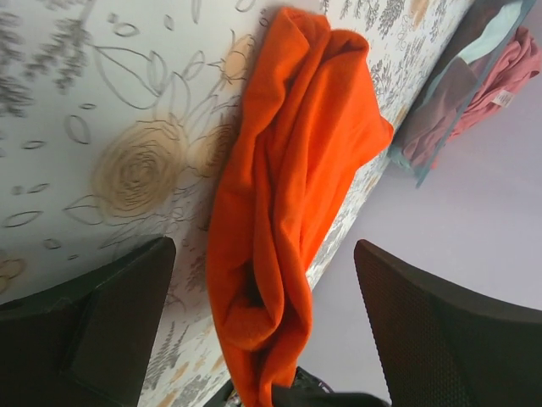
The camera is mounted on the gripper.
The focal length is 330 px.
line length the shirt located at (288, 170) to the point at (341, 287)	76.7cm
the shirt located at (288, 170) depth from viewpoint	14.9cm
far object the point at (104, 365) vs the point at (225, 287)	the point at (225, 287)
